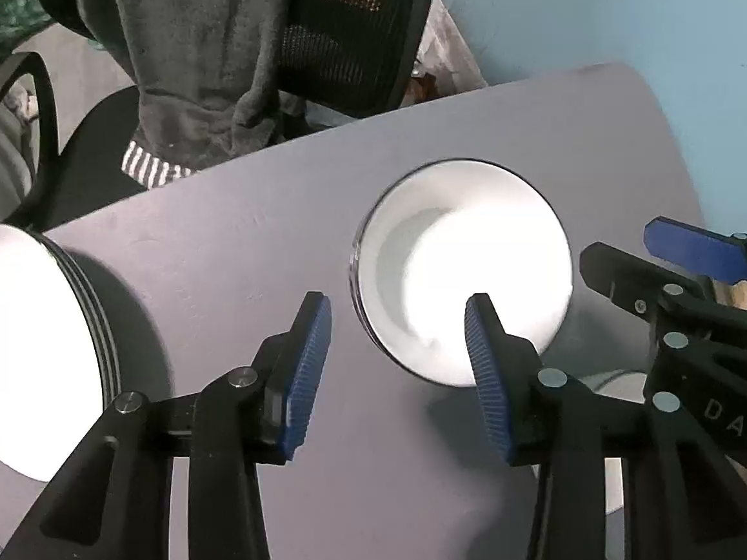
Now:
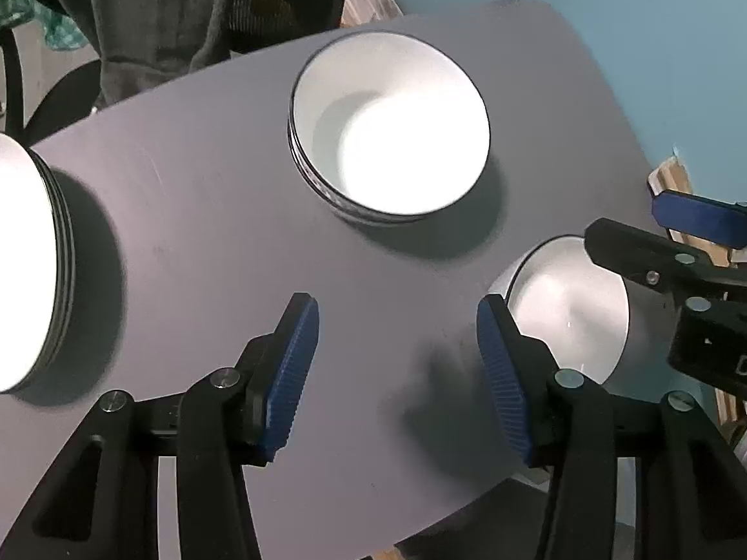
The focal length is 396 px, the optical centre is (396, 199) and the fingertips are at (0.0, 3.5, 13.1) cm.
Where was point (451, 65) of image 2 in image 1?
[523, 185]
